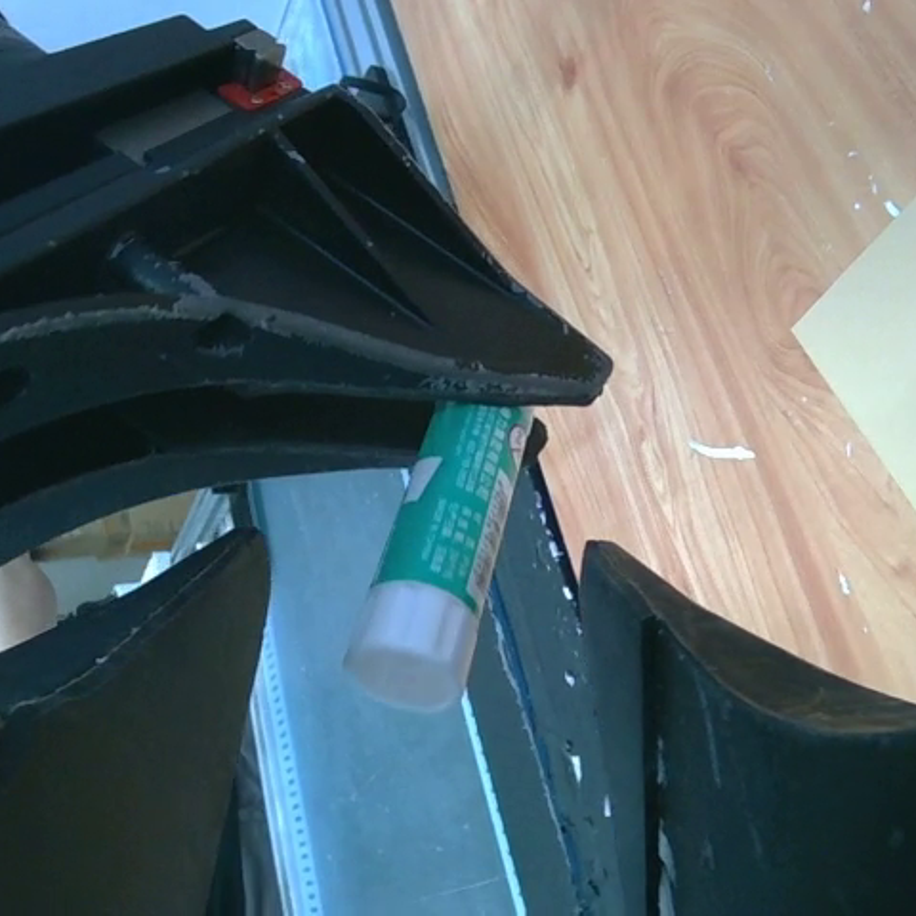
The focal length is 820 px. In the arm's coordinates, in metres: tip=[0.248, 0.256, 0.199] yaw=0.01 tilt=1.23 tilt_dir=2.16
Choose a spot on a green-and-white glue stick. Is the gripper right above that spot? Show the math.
Green-and-white glue stick: at (409, 659)
Where the gripper would land: (420, 552)
Offset right in the image ≈ 0.014 m
Offset up in the image ≈ -0.016 m
Image right, in the arm's axes = (cos(yaw), sin(yaw)) = (cos(0.01), sin(0.01)) = (1.000, 0.010)
Image up, in the arm's axes = (-sin(yaw), cos(yaw)) = (-0.010, 1.000)
Move = offset right × image right + offset up × image up = 0.014 × (1.000, 0.010) + (-0.016) × (-0.010, 1.000) = (0.014, -0.016) m
Target = tip + move = (0.248, 0.256) + (0.014, -0.016) = (0.262, 0.240) m
Length of the move = √(0.014² + (-0.016)²) = 0.021 m
Lined up (within 0.02 m)? 0.021 ≥ 0.02, so no
